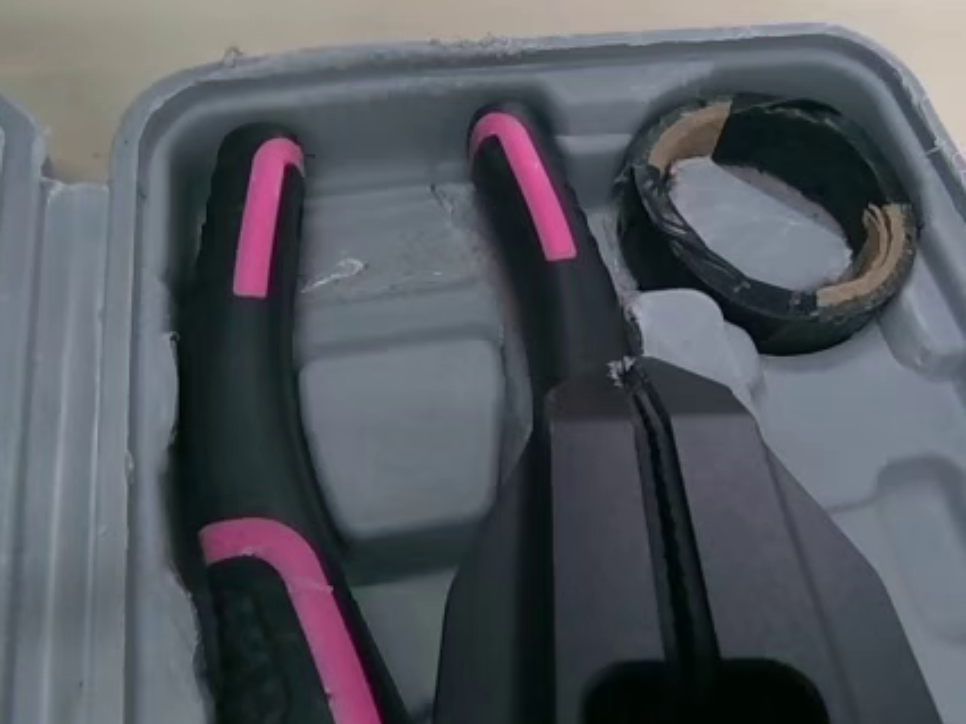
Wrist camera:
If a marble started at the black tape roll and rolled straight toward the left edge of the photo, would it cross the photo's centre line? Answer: yes
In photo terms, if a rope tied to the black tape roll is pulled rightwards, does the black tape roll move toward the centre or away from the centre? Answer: away from the centre
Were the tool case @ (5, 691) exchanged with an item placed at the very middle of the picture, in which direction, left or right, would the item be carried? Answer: left
